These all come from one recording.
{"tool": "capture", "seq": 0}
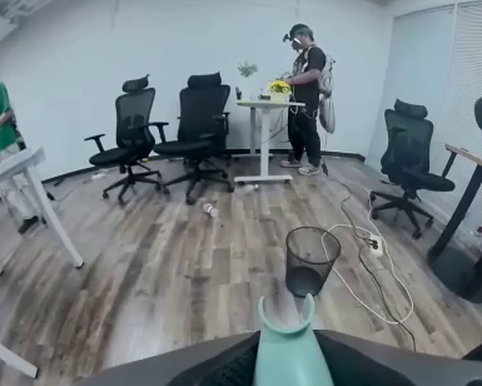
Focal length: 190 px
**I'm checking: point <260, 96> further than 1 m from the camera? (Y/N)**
Y.

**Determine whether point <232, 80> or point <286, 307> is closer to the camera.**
Of point <232, 80> and point <286, 307>, the one in front from the camera's view is point <286, 307>.

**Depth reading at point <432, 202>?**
Relative to the camera, point <432, 202> sits at a depth of 1.47 m.

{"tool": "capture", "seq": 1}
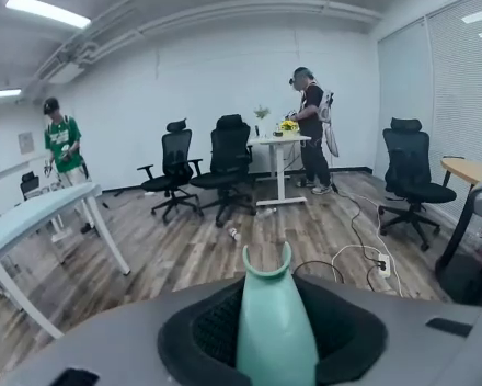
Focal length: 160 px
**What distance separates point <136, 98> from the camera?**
Along the camera's viewing axis, point <136, 98> is 2.71 m out.

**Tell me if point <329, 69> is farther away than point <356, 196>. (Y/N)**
Y.

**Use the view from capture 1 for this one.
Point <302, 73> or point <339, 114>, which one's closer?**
Of point <339, 114> and point <302, 73>, the lower depth value goes to point <302, 73>.

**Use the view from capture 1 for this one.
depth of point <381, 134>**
From where the picture was taken, point <381, 134> is about 2.11 m away.

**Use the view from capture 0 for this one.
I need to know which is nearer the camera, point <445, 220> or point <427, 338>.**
Of point <445, 220> and point <427, 338>, the one in front from the camera's view is point <427, 338>.

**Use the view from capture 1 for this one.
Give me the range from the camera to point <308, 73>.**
Looking through the camera, point <308, 73> is about 1.63 m away.

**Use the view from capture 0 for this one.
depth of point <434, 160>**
The distance between the lens and point <434, 160> is 1.43 m.

